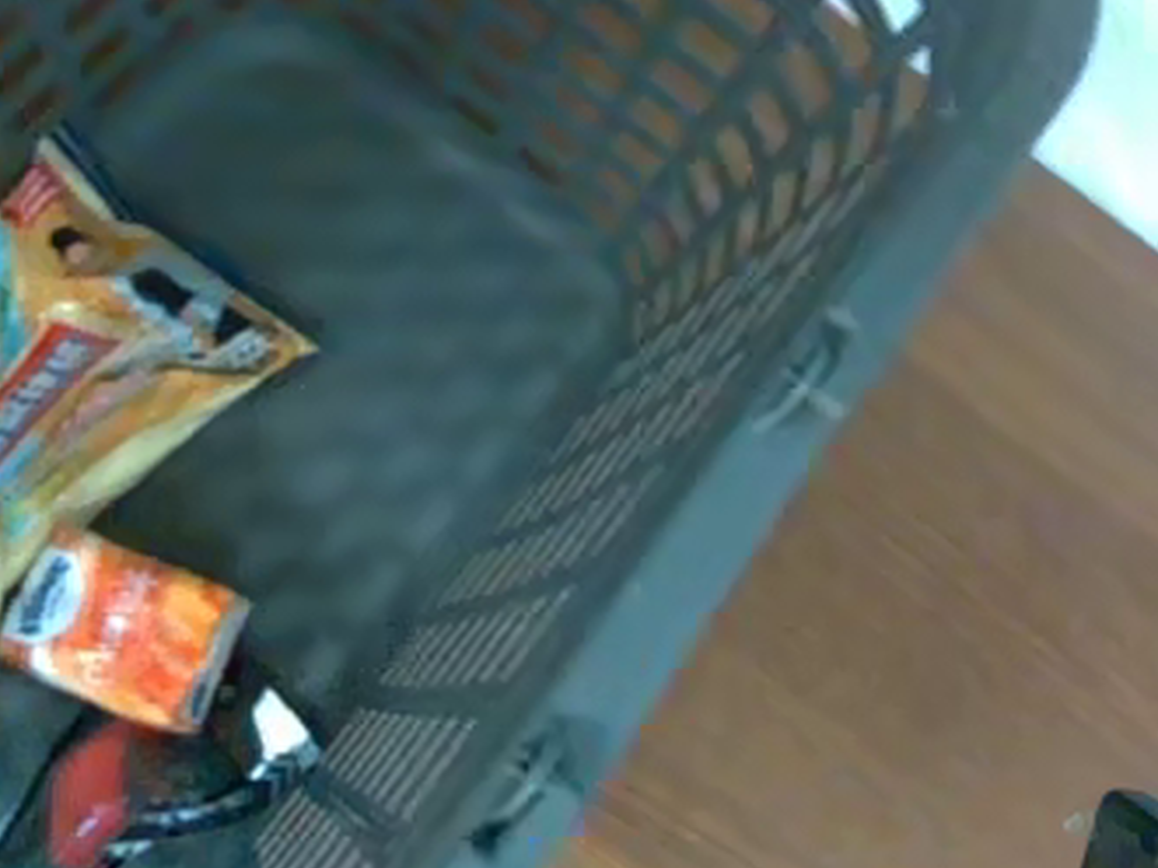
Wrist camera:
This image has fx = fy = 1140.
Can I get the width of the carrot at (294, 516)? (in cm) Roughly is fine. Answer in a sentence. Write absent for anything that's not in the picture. absent
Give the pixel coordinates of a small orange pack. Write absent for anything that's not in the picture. (127, 635)
